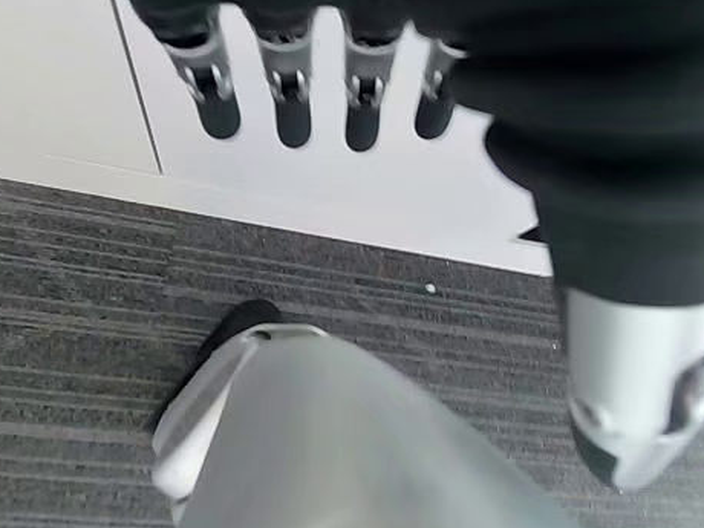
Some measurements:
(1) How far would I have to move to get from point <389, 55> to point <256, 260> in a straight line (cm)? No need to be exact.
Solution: 47cm
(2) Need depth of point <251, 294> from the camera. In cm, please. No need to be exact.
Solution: 58cm
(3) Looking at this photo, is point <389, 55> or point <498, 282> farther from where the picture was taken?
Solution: Point <498, 282>
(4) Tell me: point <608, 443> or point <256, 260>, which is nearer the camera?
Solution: Point <608, 443>
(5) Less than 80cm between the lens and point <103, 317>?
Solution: Yes
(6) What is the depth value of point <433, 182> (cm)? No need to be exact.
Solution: 49cm
